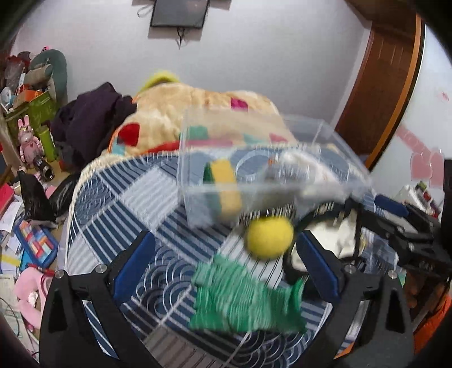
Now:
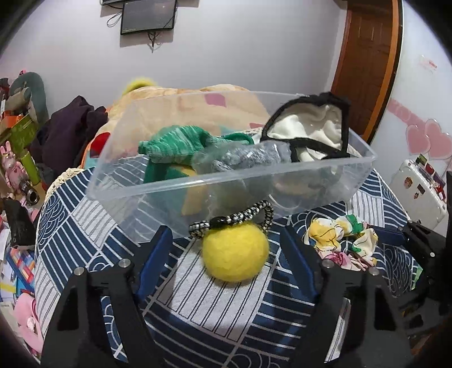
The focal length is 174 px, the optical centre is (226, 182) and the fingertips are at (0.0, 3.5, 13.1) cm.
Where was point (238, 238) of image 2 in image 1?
[274, 228]
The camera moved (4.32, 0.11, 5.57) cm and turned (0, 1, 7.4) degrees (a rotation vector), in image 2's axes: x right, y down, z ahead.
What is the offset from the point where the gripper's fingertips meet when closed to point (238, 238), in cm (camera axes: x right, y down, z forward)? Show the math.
In image 1: (274, 228)
Lens distortion: too large to triangulate
Estimated depth ≈ 10.5 cm
Right of the camera = (x - centre x) * depth / focal length = (238 - 226) * 10.5 / 174 = 0.7 cm
Down from the camera = (y - centre y) * depth / focal length = (238 - 182) * 10.5 / 174 = 3.4 cm
Offset = (right, down, depth) - fingertips = (0.7, 3.4, 10.5) - (0.0, 3.5, 13.1) = (0.7, -0.1, -2.6) cm
Between the fingers? yes
